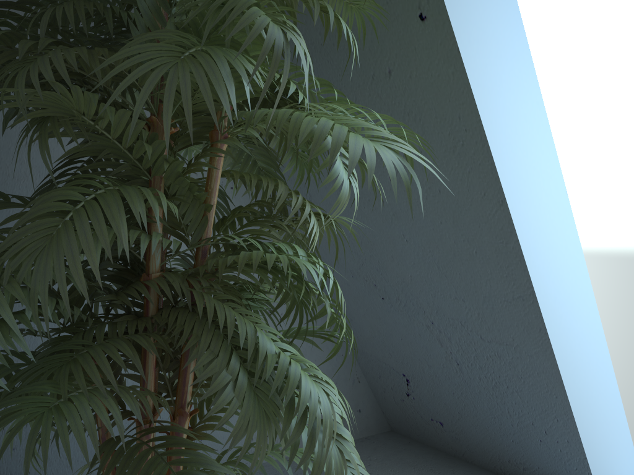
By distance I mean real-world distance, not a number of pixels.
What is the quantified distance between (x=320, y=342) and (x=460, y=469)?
0.86m

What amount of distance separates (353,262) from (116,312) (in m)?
1.24

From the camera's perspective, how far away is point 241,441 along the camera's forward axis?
7.77 ft

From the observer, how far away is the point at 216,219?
2242 mm

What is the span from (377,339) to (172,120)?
1823 millimetres

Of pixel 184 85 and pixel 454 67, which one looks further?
pixel 454 67

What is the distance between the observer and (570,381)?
6.21 ft

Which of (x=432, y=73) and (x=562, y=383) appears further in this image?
(x=562, y=383)

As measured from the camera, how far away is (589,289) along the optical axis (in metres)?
1.96

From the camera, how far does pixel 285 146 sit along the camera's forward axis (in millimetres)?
1141

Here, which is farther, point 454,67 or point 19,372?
point 454,67

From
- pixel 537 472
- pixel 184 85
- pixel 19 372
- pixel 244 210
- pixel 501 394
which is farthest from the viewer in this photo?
pixel 537 472

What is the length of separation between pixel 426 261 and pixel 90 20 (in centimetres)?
133

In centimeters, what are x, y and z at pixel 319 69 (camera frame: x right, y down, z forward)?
(1, -55, 179)

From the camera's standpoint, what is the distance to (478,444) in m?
2.46

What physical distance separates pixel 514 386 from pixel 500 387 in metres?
0.07

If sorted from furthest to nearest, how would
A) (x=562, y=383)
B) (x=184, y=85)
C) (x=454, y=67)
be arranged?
(x=562, y=383)
(x=454, y=67)
(x=184, y=85)

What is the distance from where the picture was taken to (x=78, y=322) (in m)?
0.88

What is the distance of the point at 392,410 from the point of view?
2849 millimetres

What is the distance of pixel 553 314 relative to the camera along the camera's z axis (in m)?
1.80

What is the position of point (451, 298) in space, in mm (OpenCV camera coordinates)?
(490, 223, 2005)

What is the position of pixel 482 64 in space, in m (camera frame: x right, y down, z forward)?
(0.44, -0.47, 1.48)

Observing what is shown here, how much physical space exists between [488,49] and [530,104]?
0.26 meters
